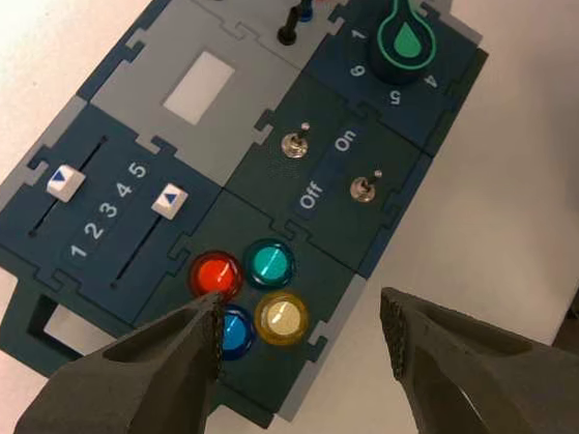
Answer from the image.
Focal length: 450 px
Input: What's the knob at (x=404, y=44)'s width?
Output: To fit around the knob at (x=404, y=44), the fingers should spread 1.7 inches.
